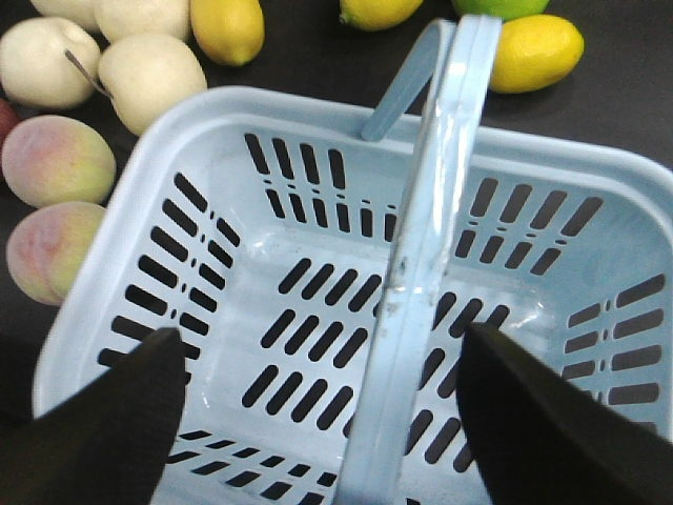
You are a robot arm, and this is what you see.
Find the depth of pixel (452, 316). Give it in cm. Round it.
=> Roughly 36 centimeters.
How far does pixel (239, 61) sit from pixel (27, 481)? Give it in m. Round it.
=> Looks like 0.42 meters.
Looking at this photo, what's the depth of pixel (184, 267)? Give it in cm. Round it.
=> 32 centimeters from the camera.
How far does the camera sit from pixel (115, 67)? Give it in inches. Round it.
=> That's 16 inches.
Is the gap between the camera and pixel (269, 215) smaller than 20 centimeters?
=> Nope
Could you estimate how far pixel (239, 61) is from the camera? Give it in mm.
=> Estimated at 447 millimeters.
